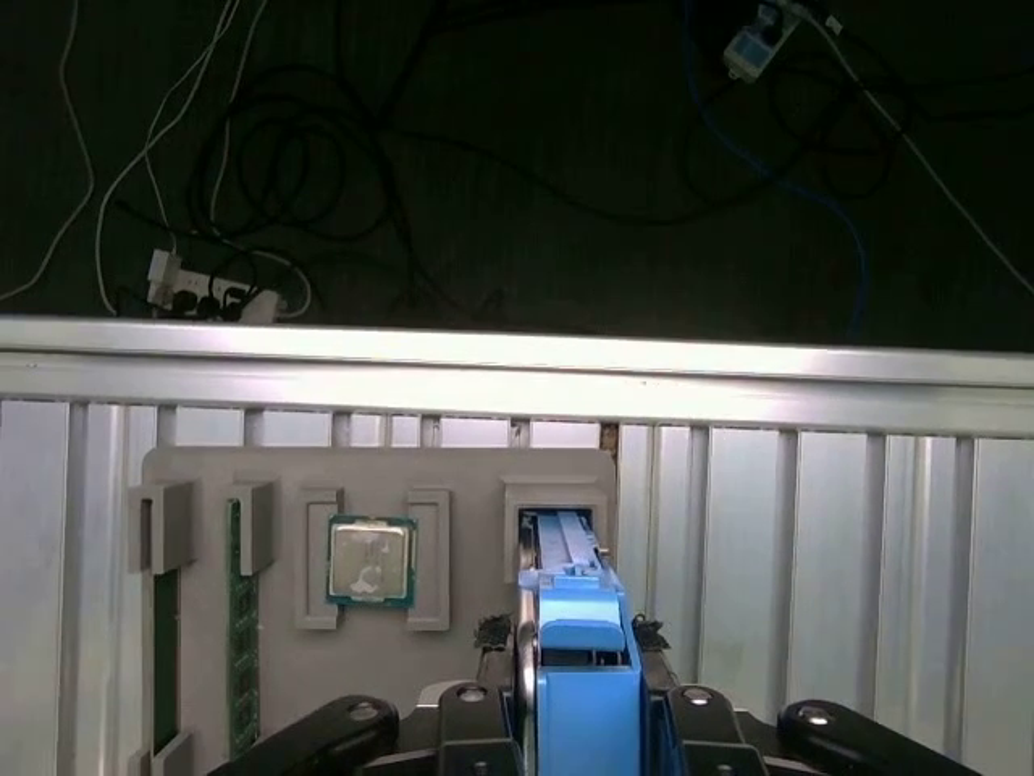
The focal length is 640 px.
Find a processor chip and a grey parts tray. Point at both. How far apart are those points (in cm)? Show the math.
Processor chip: at (372, 548), depth ≈ 26.3 cm
Grey parts tray: at (325, 653), depth ≈ 27.4 cm
Offset in the image plane ≈ 5.3 cm
Depth offset = 27.4 - 26.3 = 1.1 cm
Distance = sqrt(offset in the image plane^2 + depth offset^2) = sqrt(5.3^2 + 1.1^2) = 5.4 cm
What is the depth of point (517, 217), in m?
1.10
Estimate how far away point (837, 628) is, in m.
0.28
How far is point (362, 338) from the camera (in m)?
0.28
